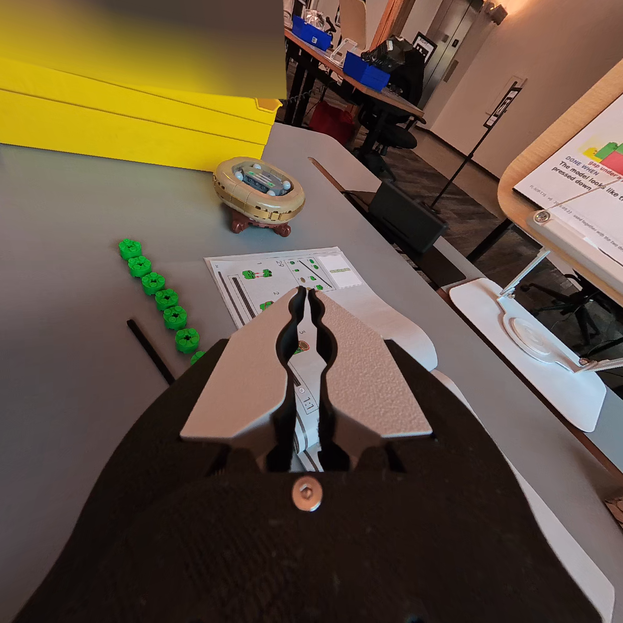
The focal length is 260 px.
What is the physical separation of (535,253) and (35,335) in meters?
4.509

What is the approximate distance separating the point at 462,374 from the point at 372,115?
9.972 feet

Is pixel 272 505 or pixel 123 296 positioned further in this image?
pixel 123 296

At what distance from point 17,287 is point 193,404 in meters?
0.203

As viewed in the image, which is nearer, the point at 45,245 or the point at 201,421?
the point at 201,421

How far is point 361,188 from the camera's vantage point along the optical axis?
1.762 ft

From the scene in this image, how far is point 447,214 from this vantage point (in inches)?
121.49

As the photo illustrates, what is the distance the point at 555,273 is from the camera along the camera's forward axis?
3155 millimetres

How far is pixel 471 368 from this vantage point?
29.8cm

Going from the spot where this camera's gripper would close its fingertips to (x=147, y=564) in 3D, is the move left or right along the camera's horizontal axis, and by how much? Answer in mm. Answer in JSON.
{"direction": "left", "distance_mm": 25}

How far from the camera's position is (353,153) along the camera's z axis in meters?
3.043

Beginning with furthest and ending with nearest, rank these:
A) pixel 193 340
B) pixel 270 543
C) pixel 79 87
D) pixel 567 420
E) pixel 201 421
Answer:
pixel 567 420
pixel 79 87
pixel 193 340
pixel 201 421
pixel 270 543

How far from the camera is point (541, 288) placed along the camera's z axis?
7.595 feet

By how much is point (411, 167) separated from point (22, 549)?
4.665 m

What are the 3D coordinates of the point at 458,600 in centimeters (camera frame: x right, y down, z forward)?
(2.2, 4.3, 3.8)

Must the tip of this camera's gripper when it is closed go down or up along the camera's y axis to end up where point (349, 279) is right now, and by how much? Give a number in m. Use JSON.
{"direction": "up", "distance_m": 0.026}

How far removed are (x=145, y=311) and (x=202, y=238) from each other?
106 mm

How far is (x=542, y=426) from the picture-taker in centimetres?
28.0

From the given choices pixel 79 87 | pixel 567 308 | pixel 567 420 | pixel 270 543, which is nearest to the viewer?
pixel 270 543

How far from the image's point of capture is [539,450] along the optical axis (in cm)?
25.6

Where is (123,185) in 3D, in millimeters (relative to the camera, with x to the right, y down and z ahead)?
(-203, -135, 281)

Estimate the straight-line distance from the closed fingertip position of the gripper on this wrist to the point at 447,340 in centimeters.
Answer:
23.9

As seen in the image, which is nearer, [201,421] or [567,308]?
[201,421]

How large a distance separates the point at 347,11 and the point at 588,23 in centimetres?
593.0

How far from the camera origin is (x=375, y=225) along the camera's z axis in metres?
0.467

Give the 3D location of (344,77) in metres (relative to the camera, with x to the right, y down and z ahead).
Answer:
(0.227, -1.603, 1.787)

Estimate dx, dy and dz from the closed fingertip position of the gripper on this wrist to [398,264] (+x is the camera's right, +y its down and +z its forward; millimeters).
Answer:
(131, -57, 238)
